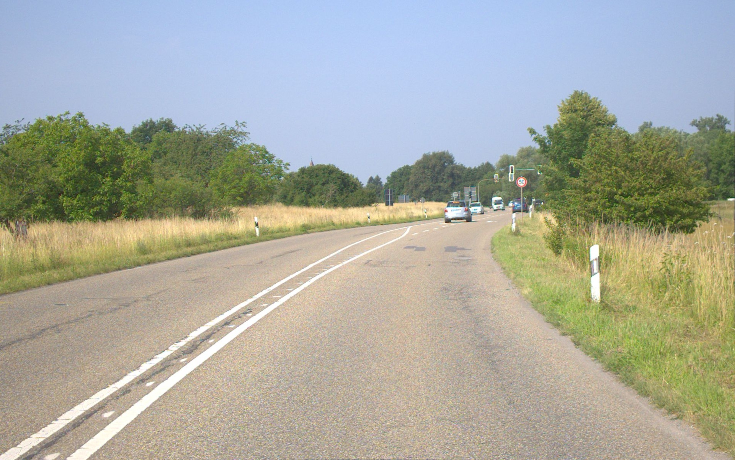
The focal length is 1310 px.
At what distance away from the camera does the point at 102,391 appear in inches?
428

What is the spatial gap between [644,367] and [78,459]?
5837 millimetres

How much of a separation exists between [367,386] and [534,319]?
767 cm

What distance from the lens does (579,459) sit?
831cm

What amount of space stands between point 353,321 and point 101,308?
4105mm

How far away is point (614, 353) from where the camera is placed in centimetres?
1341

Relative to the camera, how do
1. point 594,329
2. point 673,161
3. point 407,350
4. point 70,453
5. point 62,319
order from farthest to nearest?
1. point 673,161
2. point 62,319
3. point 594,329
4. point 407,350
5. point 70,453

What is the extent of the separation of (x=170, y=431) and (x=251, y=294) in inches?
531

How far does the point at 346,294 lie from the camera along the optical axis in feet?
75.6

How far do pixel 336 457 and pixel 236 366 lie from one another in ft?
15.2

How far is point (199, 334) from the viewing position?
51.0 feet

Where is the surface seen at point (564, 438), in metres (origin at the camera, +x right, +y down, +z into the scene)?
(1.38, 1.46, 9.05)

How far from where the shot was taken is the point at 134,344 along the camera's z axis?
14.5 meters

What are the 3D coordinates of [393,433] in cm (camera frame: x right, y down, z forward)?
(19, 143, 906)

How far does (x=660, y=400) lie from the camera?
413 inches

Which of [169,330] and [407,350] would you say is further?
[169,330]

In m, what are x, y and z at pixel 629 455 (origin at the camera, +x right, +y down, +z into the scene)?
(1.69, 1.46, 8.37)

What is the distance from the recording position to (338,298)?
2204cm

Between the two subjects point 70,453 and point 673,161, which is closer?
point 70,453

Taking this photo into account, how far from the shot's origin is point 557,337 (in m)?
16.2

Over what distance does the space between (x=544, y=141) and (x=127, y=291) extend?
54.7 m

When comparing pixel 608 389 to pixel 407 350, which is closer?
pixel 608 389

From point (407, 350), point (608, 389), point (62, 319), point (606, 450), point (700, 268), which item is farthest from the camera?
point (700, 268)
